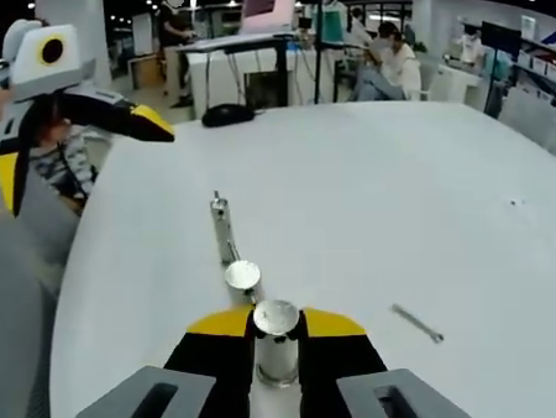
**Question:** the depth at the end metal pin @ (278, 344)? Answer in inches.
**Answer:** 4.2 in

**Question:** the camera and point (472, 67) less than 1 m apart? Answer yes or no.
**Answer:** no

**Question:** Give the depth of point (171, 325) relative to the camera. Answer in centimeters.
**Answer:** 17.2 cm

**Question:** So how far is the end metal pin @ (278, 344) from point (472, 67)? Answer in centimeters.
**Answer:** 470.0 cm

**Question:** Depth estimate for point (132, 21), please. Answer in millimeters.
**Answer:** 3592 mm

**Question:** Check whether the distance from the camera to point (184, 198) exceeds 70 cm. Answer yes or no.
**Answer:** no

